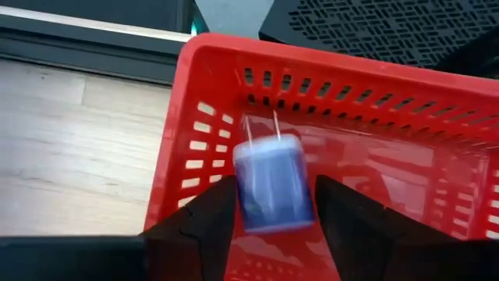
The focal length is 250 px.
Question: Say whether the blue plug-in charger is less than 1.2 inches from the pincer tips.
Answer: yep

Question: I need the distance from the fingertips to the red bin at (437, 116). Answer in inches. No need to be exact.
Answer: 3 inches

